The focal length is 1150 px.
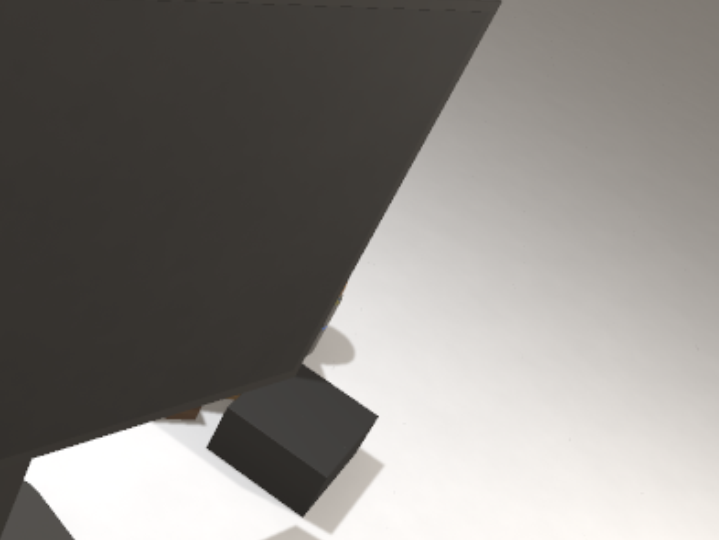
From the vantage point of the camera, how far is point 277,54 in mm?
678

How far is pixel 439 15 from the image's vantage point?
77.7 cm

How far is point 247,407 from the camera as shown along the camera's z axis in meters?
1.081

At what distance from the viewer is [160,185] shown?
0.681 metres

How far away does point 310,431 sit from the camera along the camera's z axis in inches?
43.10

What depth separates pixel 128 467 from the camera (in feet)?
3.374

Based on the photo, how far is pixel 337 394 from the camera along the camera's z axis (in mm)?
1162

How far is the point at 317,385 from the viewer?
3.803 feet

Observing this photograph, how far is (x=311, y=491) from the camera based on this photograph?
1064mm
